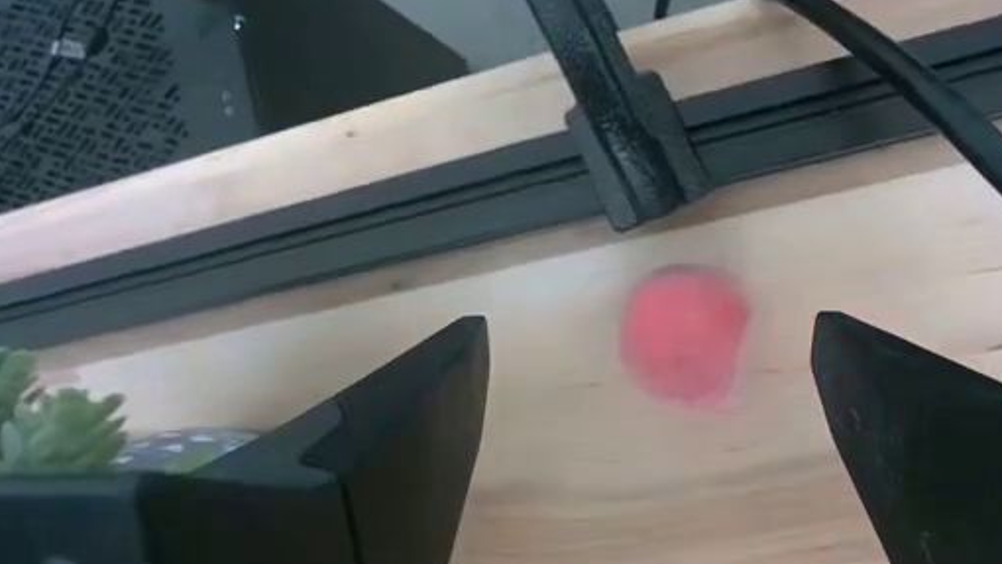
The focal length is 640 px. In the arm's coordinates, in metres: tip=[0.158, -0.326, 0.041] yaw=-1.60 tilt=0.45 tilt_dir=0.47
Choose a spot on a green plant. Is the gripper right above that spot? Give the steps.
Green plant: at (36, 431)
Going straight down, the gripper lands at: (676, 311)
Offset right in the image ≈ -0.109 m
Offset up in the image ≈ -0.018 m
Image right, in the arm's axes = (cos(yaw), sin(yaw)) = (cos(-1.60), sin(-1.60)) = (-0.029, -1.000)
Image up, in the arm's axes = (-sin(yaw), cos(yaw)) = (1.000, -0.029)
Move = offset right × image right + offset up × image up = -0.109 × (-0.029, -1.000) + (-0.018) × (1.000, -0.029) = (-0.015, 0.110) m
New position = tip + move = (0.158, -0.326) + (-0.015, 0.110) = (0.143, -0.216) m
Length of the move = √((-0.015)² + 0.110²) = 0.111 m
Lined up (within 0.02 m)? 0.111 ≥ 0.02, so no
